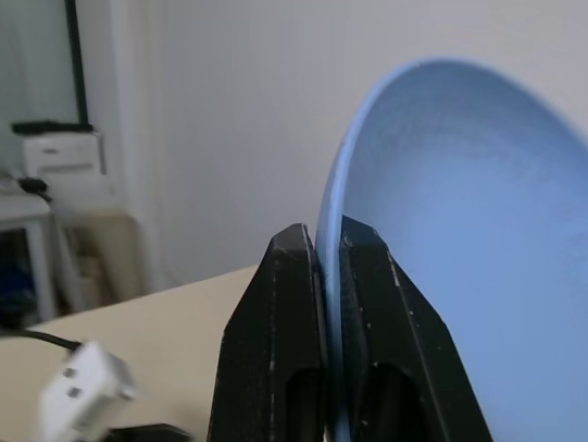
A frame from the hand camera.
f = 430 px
| the surface at <379, 246> to the blue plate at <476, 278> dist | 3.7 inches. |
| the surface at <427, 126> to the surface at <384, 223> straight line | 1.6 inches. |
| the surface at <412, 286> depth (from camera) | 2.8 inches. |
| which farther the blue plate at <476, 278> or the surface at <379, 246> | The blue plate at <476, 278>. |
| the surface at <384, 223> distance from viewpoint | 5.1 inches. |
